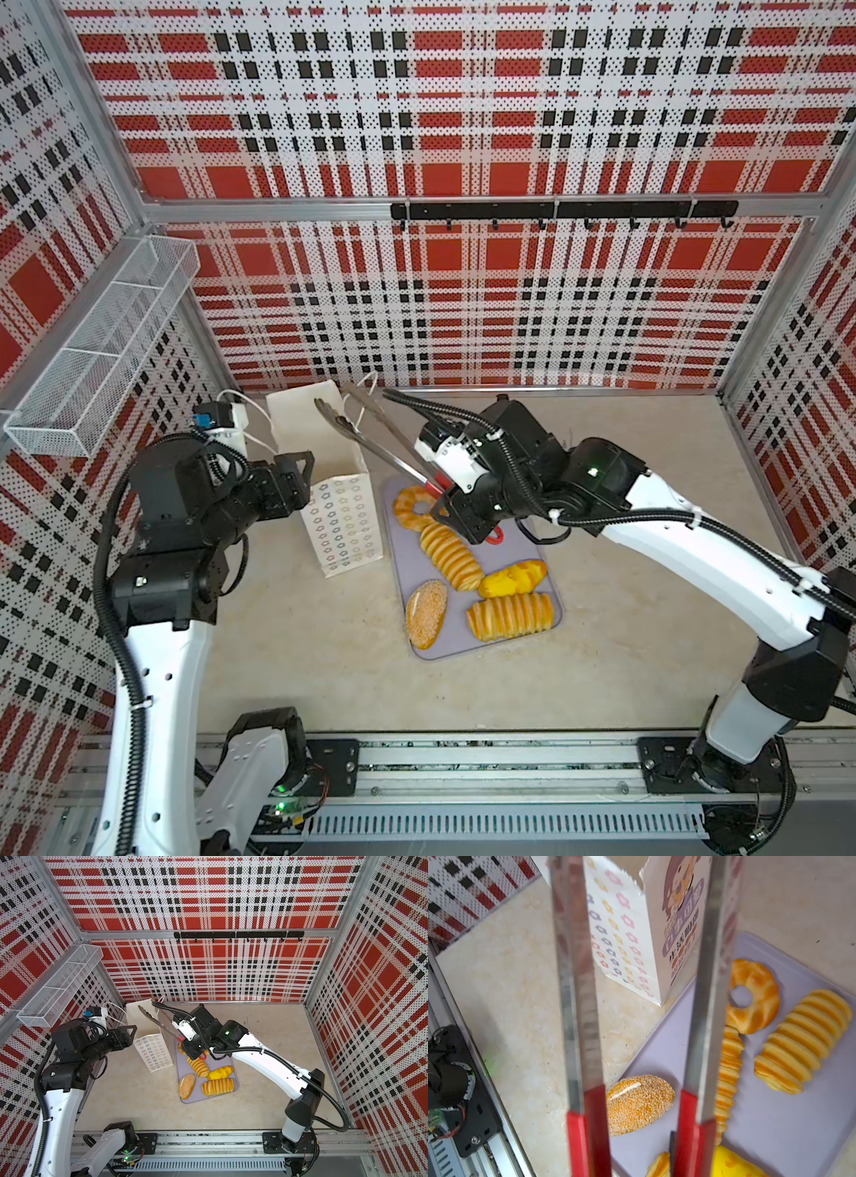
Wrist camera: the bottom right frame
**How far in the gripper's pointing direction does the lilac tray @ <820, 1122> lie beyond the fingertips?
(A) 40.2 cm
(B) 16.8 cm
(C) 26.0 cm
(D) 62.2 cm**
(B) 16.8 cm

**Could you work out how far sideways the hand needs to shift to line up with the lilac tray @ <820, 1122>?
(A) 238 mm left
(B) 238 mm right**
(B) 238 mm right

